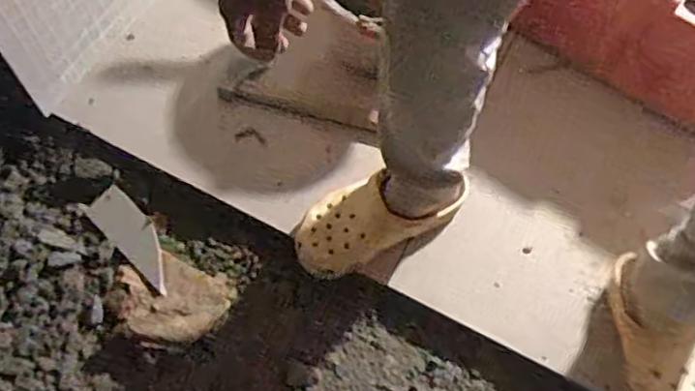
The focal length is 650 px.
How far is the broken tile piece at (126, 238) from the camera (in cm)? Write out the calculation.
Opposite edges: (86, 207), (166, 293)
Physical size ~ 16.9 cm
Apparent size = sqrt((166 - 86)**2 + (293 - 207)**2) = 117 px
Depth = focal length * physical size / apparent size = 650 * 16.9 / 117 = 93.9 cm
